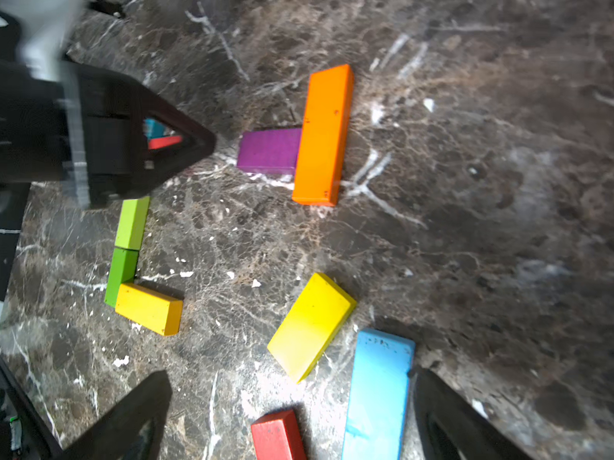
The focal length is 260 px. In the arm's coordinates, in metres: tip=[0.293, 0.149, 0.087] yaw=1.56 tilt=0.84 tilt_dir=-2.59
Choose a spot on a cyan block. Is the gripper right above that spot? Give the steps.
Cyan block: pixel (380, 382)
Going straight down, the gripper lands at: (352, 349)
Gap right in the image ≈ 0.018 m
Gap up in the image ≈ -0.012 m
Image right, in the arm's axes = (cos(yaw), sin(yaw)) = (cos(1.56), sin(1.56)) = (0.011, 1.000)
Image up, in the arm's axes = (-sin(yaw), cos(yaw)) = (-1.000, 0.011)
Move = gap right · image right + gap up · image up = 0.018 · (0.011, 1.000) + (-0.012) · (-1.000, 0.011) = (0.012, 0.018) m
Goal = tip + move = (0.293, 0.149) + (0.012, 0.018) = (0.305, 0.167) m
Distance to move = √(0.012² + 0.018²) = 0.022 m
Lined up (within 0.02 m)? 0.022 ≥ 0.02, so no
